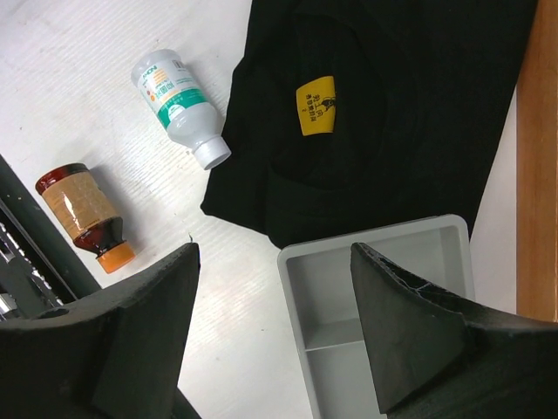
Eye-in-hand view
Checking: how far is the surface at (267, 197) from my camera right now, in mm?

About 294 millimeters from the camera.

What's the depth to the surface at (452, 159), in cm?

I'd say 27.7 centimeters.

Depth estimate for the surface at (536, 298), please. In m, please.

The surface at (536, 298) sits about 0.283 meters away.

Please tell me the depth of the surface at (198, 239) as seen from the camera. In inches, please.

Looks like 12.8 inches.

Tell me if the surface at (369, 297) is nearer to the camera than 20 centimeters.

yep

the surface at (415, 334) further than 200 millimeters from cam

nope

